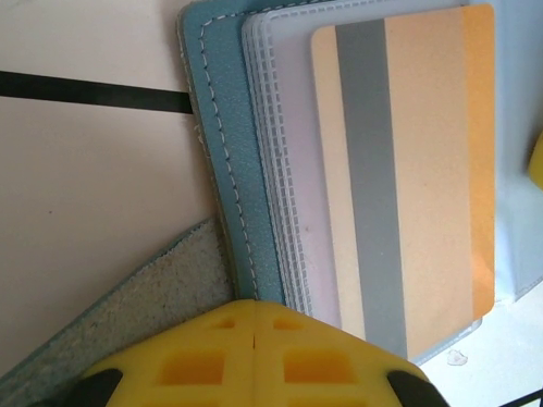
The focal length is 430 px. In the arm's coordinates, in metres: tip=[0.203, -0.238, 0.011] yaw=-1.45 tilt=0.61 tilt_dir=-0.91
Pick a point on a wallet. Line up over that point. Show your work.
Wallet: pixel (223, 152)
Going straight down, the gripper lands at: (247, 316)
Error right in the picture ≈ -0.007 m
Error up in the picture ≈ 0.038 m
Picture right, in the arm's axes = (cos(yaw), sin(yaw)) = (cos(-1.45), sin(-1.45)) = (0.121, -0.993)
Picture up, in the arm's axes = (-sin(yaw), cos(yaw)) = (0.993, 0.121)
Move = error right × picture right + error up × picture up = -0.007 × (0.121, -0.993) + 0.038 × (0.993, 0.121) = (0.037, 0.012) m
Target = tip + move = (0.203, -0.238) + (0.037, 0.012) = (0.240, -0.226) m
Length of the move = √(0.037² + 0.012²) = 0.039 m
Lined up before moving (within 0.02 m)? 0.039 ≥ 0.02, so no
